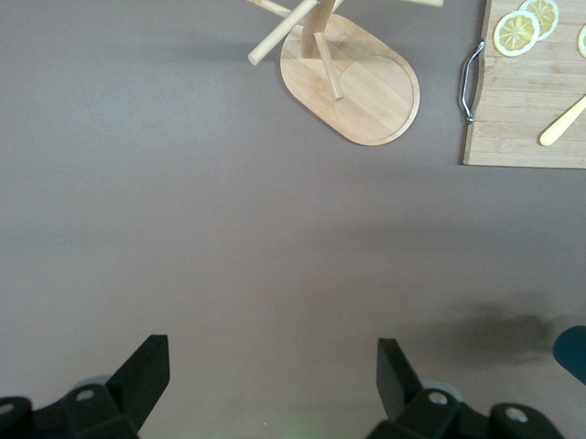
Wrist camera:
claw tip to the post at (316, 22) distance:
0.323 m
